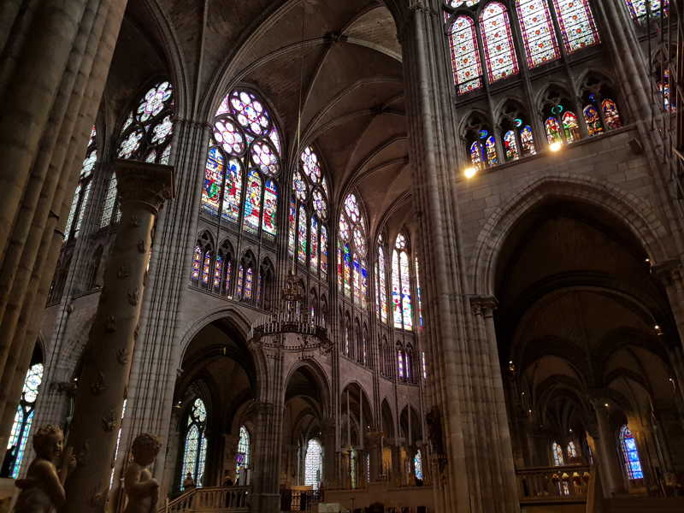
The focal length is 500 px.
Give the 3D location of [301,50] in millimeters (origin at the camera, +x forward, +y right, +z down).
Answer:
(21031, -1706, -8674)

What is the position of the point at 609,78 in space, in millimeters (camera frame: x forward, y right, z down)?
(11391, 6079, -4056)

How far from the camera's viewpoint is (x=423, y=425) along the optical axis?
24.4 metres

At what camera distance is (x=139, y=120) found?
71.2 feet

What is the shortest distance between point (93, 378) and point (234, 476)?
68.3 ft

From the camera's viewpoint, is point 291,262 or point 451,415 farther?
point 291,262

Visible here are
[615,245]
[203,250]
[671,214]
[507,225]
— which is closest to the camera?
[671,214]

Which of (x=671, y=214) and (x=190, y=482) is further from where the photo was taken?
(x=190, y=482)

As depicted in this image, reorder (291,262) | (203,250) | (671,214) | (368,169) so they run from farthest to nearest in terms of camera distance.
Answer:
(368,169), (291,262), (203,250), (671,214)

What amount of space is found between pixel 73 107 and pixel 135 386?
425 inches

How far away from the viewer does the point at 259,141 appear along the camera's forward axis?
22.0m

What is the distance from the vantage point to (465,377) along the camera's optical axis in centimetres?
980

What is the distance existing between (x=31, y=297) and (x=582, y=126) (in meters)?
11.2

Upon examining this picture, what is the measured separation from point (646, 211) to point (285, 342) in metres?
12.9

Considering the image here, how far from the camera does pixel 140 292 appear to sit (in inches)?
233

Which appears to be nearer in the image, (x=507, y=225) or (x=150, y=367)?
(x=507, y=225)

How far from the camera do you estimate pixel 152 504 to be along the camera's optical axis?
445 centimetres

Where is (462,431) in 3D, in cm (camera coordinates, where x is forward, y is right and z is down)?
(934, 226, 326)

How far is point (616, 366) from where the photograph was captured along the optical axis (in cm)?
2083

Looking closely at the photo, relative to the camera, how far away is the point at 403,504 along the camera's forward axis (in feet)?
45.8

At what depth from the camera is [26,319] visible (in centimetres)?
391

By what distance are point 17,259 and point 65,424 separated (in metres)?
15.4

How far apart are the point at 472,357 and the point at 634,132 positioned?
5691 millimetres
